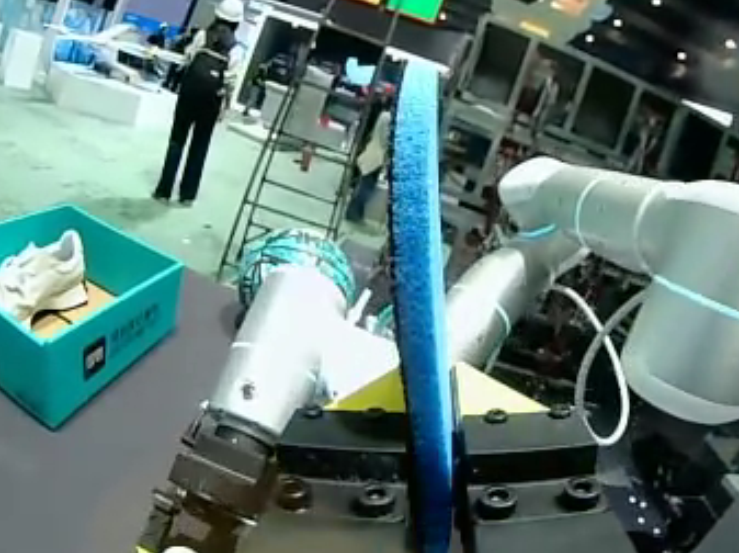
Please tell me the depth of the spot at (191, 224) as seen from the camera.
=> I'd estimate 343.1 cm.
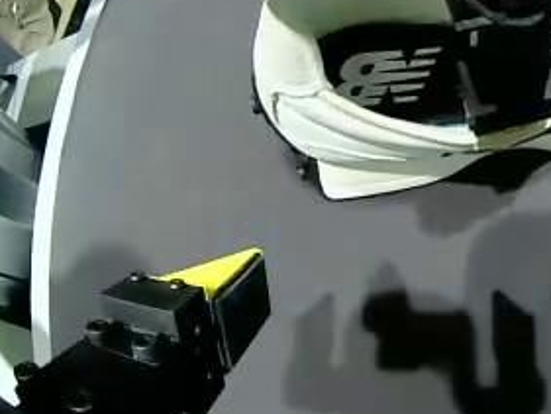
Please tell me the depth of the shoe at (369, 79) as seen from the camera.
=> I'd estimate 19.2 cm.
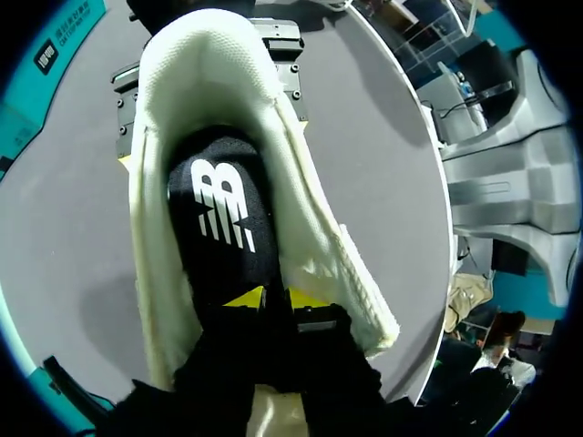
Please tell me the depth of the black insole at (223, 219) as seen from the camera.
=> I'd estimate 10.9 cm.
